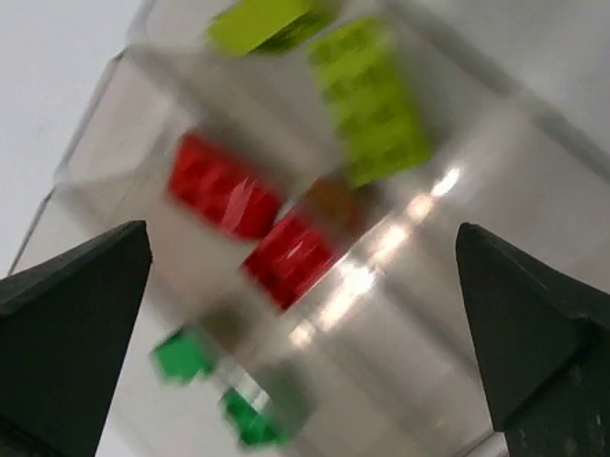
* **distance, fingertips to the green lego @ column 182, row 357:** 0.157 m
* **left/right shift for the red lego @ column 209, row 181:** 0.049 m left
* **end effector lateral offset to the yellow-green lego @ column 287, row 11:** 0.009 m left
* **end effector to the yellow-green lego @ column 287, row 11 axial:** 0.103 m
* **the red lego @ column 209, row 181 distance to camera:** 0.261 m
